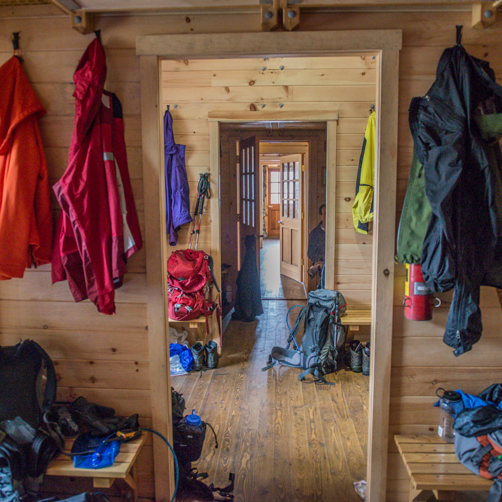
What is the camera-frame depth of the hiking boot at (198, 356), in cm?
358.0
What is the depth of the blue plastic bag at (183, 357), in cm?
358.4
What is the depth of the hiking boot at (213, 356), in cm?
360.5
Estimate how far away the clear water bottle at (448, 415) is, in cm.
177.3
